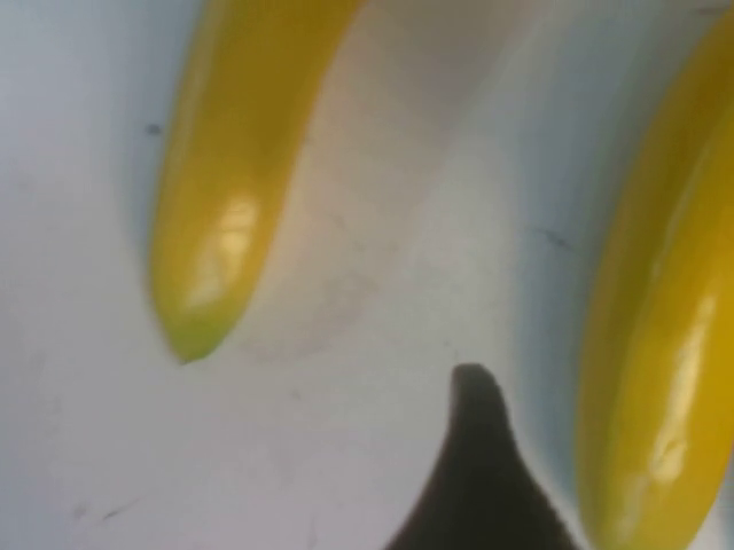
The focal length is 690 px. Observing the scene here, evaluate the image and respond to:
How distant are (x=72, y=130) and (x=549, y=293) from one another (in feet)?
0.482

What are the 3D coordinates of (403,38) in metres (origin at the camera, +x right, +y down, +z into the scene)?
(0.012, -0.065, 0.184)

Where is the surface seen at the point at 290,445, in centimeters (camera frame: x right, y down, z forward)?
(-2.0, 5.0, 21.2)

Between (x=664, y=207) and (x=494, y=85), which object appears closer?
(x=664, y=207)

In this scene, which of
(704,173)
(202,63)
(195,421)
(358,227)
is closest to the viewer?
(704,173)

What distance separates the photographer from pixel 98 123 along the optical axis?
0.675 ft

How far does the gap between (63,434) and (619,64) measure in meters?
0.198

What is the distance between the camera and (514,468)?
0.078 m

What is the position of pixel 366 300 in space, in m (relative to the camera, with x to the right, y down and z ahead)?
(0.003, 0.005, 0.199)

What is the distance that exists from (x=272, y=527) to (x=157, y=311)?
3.19 inches

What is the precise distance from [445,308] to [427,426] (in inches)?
1.42

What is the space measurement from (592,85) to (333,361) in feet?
0.340

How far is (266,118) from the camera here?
0.561 ft

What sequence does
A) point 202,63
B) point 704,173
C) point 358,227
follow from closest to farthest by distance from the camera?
point 704,173
point 202,63
point 358,227

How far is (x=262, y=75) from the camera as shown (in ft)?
0.546

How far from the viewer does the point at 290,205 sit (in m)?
0.197

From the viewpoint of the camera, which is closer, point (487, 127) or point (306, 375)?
point (487, 127)

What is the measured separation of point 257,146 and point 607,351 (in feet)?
0.318

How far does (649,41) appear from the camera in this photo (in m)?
0.174

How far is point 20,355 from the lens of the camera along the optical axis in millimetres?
223

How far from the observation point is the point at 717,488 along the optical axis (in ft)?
0.532

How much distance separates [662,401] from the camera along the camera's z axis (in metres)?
0.151

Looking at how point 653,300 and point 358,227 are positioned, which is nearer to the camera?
point 653,300
